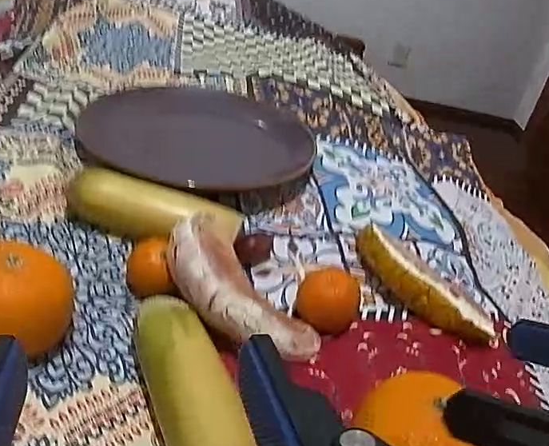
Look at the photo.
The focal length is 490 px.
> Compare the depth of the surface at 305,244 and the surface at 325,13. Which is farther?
The surface at 325,13.
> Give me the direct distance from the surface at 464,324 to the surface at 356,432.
0.236 meters.
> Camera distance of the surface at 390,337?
0.285 meters.
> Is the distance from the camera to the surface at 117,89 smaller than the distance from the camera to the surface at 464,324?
Nope.
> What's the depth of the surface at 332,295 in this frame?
0.269 meters.
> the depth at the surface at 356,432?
0.083 meters.
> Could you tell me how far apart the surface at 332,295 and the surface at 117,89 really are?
0.326 meters.
